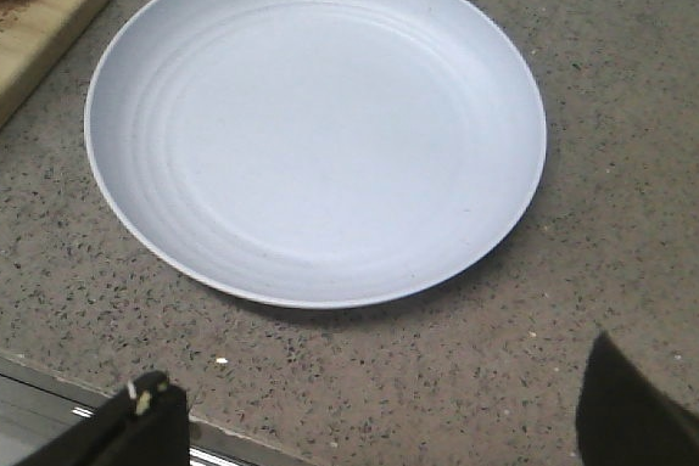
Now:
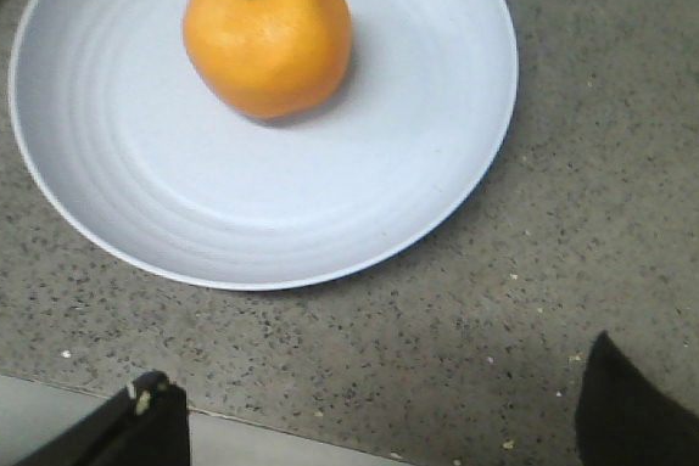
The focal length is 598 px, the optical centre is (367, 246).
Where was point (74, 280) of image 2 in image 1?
[112, 287]
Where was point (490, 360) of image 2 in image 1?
[506, 412]
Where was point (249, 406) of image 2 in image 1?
[265, 428]
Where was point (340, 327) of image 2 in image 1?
[362, 362]
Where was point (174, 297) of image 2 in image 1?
[206, 314]
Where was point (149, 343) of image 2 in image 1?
[175, 354]
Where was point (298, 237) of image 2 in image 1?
[331, 272]
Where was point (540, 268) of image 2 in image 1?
[557, 329]
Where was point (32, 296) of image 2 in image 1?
[69, 296]
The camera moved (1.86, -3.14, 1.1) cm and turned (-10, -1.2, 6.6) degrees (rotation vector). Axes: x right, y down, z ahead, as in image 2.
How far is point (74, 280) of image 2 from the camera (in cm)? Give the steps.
Match in image 1: (112, 287)
Lens distortion: small
Without the rotation = (112, 287) rotated by (10, 1.2, -6.6) degrees = (127, 211)
Parallax in y = 211 − 280 = -69 px
Pixels from centre = 211 − 246 = -35 px
Depth = (focal length × move down − pixels from centre × move ahead) / parallax = (598 × (-3.14) − (-35) × 1.1) / (-69) = (-1877.72 − (-38.5)) / (-69) = -1839.22 / (-69) = 26.7 cm
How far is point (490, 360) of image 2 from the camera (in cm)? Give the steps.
Match in image 1: (506, 412)
Lens distortion: small
Without the rotation = (506, 412) rotated by (10, 1.2, -6.6) degrees = (527, 287)
Parallax in y = 287 − 360 = -73 px
Pixels from centre = 287 − 246 = 41 px
Depth = (focal length × move down − pixels from centre × move ahead) / parallax = (598 × (-3.14) − 41 × 1.1) / (-73) = (-1877.72 − 45.1) / (-73) = -1922.82 / (-73) = 26.3 cm
